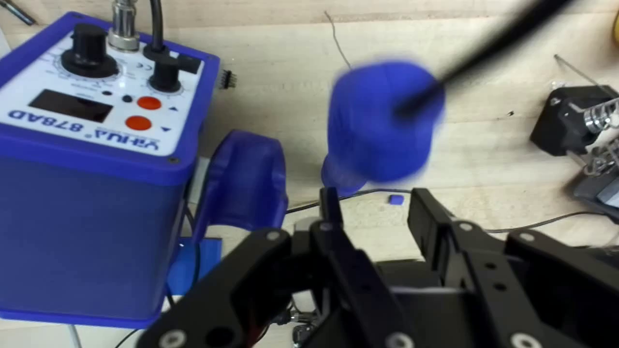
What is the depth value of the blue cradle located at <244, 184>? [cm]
22.2 centimetres.

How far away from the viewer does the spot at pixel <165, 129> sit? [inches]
7.1 inches.

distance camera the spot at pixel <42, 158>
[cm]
15.0 centimetres.

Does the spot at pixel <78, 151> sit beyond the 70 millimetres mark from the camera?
Yes.

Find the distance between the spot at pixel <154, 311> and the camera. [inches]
9.0 inches.

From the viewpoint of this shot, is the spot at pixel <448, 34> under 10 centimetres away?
No.

